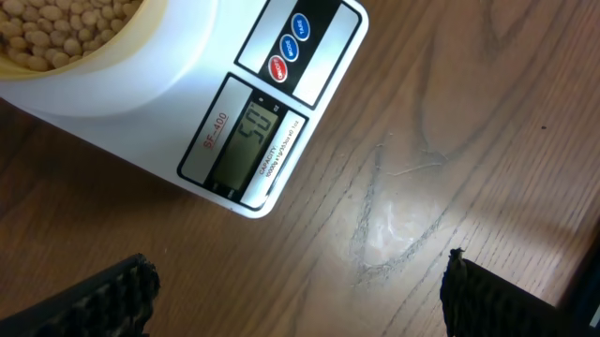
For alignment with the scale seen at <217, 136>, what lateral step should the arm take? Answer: left: 5 cm
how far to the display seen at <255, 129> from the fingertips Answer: 11 cm
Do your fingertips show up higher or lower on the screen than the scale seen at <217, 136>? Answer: lower
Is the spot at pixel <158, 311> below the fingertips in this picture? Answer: yes
